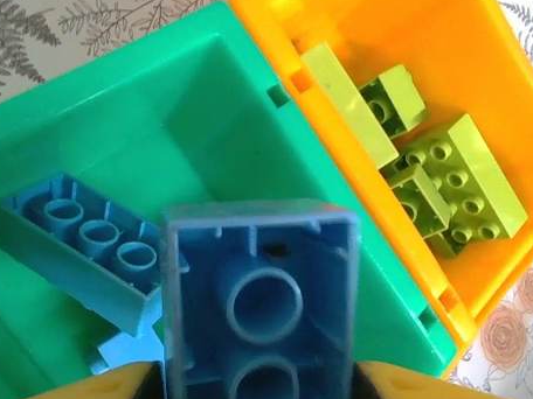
relative to the orange bin located at <431, 18>, is the green bin located at <174, 99> down or up in the photo
=> Down
Do your fingertips sit left of the orange bin located at <431, 18>? Return a boolean.
=> True
Toward which side edge of the image should the green bin located at <174, 99> be moved to line up with the gripper?
=> Right
Locate the orange bin located at <431, 18> first; is the blue brick located at <262, 321> on its left or right side in the image?
=> Left
